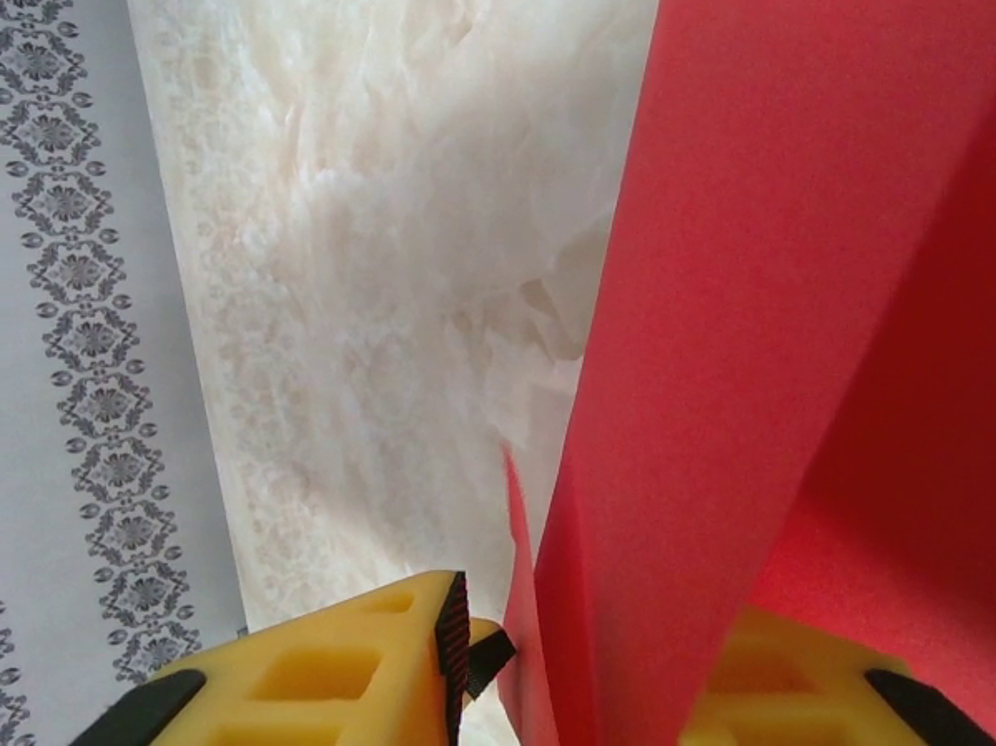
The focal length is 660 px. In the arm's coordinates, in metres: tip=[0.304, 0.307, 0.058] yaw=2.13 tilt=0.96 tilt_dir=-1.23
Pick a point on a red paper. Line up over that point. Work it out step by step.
Red paper: at (922, 547)
Going straight down, the gripper lands at: (743, 506)
Error right in the picture ≈ 0.032 m
Error up in the picture ≈ 0.010 m (measured in the arm's xy plane; from this camera angle, the point appears below the landing spot)
Picture right, in the arm's axes = (cos(yaw), sin(yaw)) = (cos(2.13), sin(2.13)) = (-0.531, 0.848)
Picture up, in the arm's axes = (-sin(yaw), cos(yaw)) = (-0.848, -0.531)
Move = error right × picture right + error up × picture up = 0.032 × (-0.531, 0.848) + 0.010 × (-0.848, -0.531) = (-0.025, 0.022) m
New position = tip + move = (0.304, 0.307) + (-0.025, 0.022) = (0.279, 0.329) m
Distance to move = √((-0.025)² + 0.022²) = 0.033 m
Lined up already (within 0.02 m)? 0.033 ≥ 0.02, so no
